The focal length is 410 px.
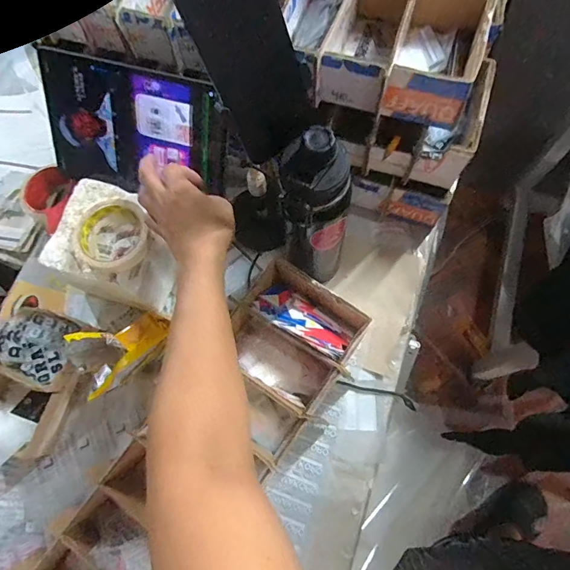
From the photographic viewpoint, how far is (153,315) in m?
0.55

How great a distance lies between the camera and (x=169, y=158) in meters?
0.52

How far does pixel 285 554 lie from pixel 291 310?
1.103 feet

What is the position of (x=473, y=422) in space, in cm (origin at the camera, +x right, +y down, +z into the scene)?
(54.9, 40.0, 119.2)

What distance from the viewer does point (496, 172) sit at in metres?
1.30

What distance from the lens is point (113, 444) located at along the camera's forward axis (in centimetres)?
56.1

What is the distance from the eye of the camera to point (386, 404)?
0.55 m

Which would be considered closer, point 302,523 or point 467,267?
point 302,523

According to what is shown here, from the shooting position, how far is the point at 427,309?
1367 millimetres

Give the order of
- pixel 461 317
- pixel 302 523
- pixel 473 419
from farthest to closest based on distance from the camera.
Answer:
pixel 461 317 → pixel 473 419 → pixel 302 523

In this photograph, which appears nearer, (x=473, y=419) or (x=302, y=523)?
(x=302, y=523)

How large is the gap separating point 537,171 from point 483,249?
0.30m

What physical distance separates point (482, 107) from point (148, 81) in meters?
0.41

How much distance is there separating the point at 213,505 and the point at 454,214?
137.4 cm

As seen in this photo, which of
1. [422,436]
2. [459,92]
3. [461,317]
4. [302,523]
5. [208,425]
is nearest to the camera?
[208,425]

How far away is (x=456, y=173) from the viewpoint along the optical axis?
530 millimetres

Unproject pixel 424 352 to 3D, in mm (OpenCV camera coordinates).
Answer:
(460, 223, 1354)

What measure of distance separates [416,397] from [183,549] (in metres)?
1.21

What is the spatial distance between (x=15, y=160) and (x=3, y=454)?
509 mm

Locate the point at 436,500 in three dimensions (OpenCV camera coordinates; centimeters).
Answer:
(34.4, 49.1, 93.1)

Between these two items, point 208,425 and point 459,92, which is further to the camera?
point 459,92

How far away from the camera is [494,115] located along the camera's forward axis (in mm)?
1203

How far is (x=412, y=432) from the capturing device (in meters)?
1.00
